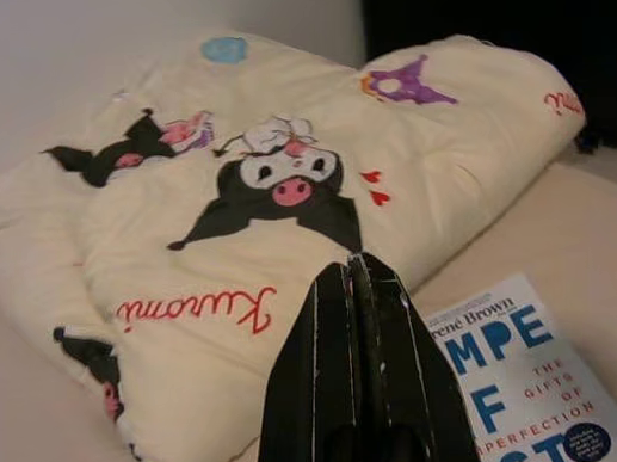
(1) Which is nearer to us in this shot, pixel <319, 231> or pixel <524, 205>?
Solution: pixel <319, 231>
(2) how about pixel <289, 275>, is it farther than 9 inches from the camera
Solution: yes
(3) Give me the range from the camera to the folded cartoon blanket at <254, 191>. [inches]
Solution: approximately 23.1 inches
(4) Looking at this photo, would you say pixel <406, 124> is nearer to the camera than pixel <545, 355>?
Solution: no
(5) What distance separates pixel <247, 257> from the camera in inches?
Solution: approximately 20.2 inches
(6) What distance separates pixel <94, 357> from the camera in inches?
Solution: approximately 20.7 inches
